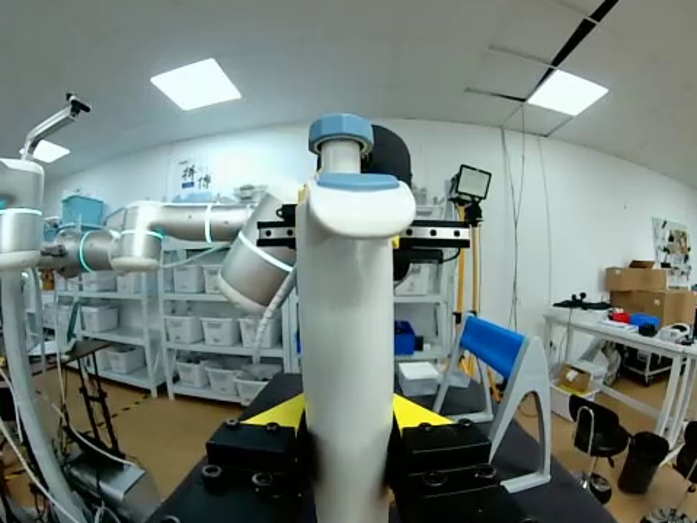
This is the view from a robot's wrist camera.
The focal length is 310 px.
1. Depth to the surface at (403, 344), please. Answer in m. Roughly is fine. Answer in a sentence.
The surface at (403, 344) is at a depth of 2.1 m.
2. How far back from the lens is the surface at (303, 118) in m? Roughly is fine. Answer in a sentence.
The surface at (303, 118) has a depth from the camera of 2.8 m.
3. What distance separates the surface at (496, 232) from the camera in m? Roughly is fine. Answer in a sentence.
The surface at (496, 232) lies at roughly 2.7 m from the camera.
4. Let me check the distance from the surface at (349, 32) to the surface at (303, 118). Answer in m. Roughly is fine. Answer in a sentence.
The estimated distance from the surface at (303, 118) to the surface at (349, 32) is 1.3 m.
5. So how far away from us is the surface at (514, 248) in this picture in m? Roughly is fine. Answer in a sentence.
Seen from the camera, the surface at (514, 248) lies at a depth of 2.7 m.
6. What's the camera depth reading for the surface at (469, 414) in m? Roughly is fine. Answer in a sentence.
From where the picture was taken, the surface at (469, 414) is about 0.6 m away.
